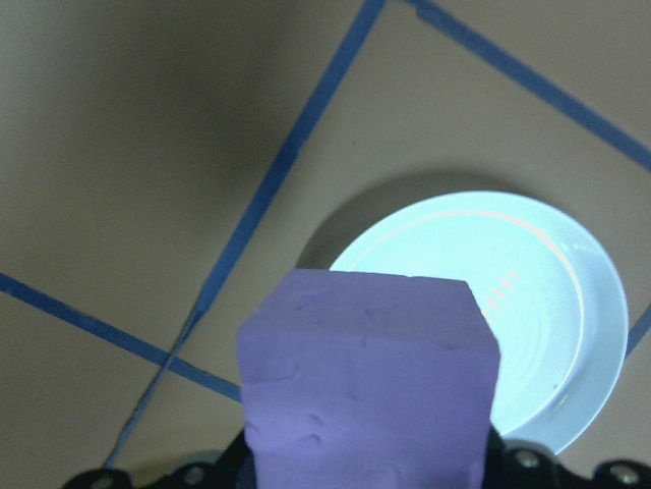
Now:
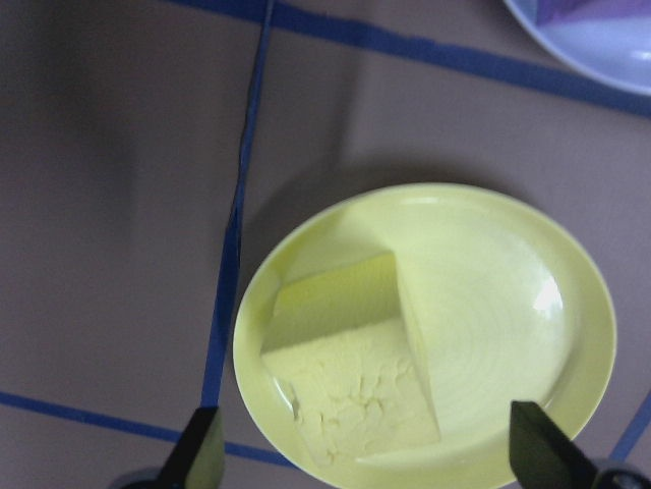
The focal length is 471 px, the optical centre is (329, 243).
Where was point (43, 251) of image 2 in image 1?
out of view
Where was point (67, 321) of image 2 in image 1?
out of view
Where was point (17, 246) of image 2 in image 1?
out of view
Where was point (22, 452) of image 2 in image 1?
out of view
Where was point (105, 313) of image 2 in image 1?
out of view
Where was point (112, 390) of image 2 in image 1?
out of view
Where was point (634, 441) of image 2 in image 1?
out of view
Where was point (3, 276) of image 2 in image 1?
out of view
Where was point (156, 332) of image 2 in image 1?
out of view
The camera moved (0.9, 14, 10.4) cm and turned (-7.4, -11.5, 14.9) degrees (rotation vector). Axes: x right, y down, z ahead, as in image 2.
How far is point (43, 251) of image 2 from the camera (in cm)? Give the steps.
Match in image 1: out of view, so can't triangulate
Depth: about 24.4 cm
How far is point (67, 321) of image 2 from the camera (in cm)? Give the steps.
Match in image 1: out of view, so can't triangulate
Depth: about 26.0 cm
